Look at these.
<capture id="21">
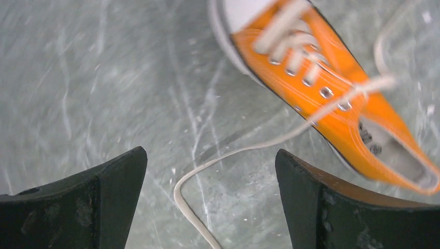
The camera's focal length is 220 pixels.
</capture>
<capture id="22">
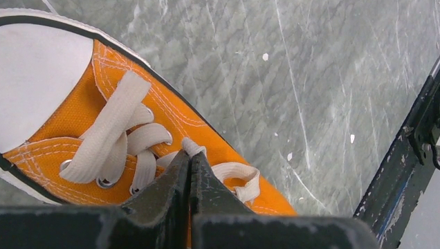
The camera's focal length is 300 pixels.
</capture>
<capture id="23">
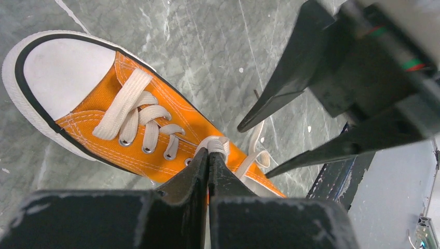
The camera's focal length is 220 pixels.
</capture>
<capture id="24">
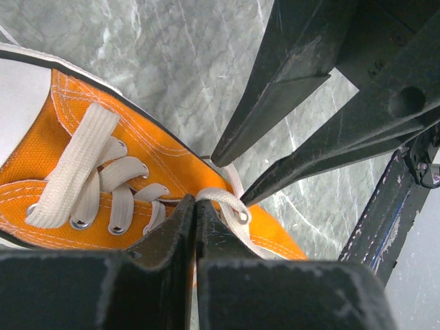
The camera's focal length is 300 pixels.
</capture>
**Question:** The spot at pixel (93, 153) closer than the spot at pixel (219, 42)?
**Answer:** Yes.

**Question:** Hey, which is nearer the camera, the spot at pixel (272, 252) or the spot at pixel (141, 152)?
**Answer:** The spot at pixel (141, 152).

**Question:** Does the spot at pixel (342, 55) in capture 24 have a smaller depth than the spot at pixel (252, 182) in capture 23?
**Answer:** Yes.

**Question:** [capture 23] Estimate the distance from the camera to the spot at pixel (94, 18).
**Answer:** 18.7 centimetres.

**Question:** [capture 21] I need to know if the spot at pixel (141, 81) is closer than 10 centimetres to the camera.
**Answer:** No.

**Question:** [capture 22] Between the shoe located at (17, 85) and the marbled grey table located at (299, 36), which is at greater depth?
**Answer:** The marbled grey table.

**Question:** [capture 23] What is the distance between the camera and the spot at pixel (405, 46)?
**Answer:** 11.5 centimetres.

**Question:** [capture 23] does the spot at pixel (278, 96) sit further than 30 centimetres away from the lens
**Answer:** No.

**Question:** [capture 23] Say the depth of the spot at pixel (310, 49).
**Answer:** 13.9 centimetres.

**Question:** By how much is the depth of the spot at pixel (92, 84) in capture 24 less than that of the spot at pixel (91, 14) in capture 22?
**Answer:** 3.0 centimetres.

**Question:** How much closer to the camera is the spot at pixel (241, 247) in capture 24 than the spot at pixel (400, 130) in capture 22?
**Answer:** 33.4 centimetres.

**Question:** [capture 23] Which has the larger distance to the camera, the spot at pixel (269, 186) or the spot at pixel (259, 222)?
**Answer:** The spot at pixel (269, 186).

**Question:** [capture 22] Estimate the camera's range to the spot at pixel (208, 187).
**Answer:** 9.7 centimetres.

